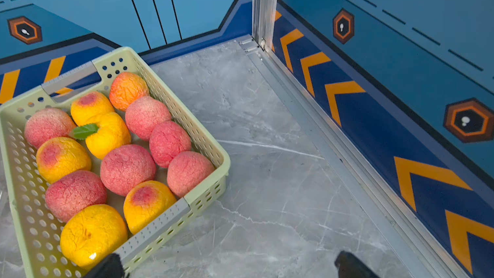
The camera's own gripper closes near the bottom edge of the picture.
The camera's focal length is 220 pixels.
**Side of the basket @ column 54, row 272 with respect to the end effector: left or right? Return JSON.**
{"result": "left"}

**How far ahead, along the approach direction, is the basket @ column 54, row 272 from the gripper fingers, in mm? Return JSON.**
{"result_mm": 74}

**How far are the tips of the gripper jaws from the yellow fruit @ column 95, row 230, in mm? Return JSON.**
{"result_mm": 206}

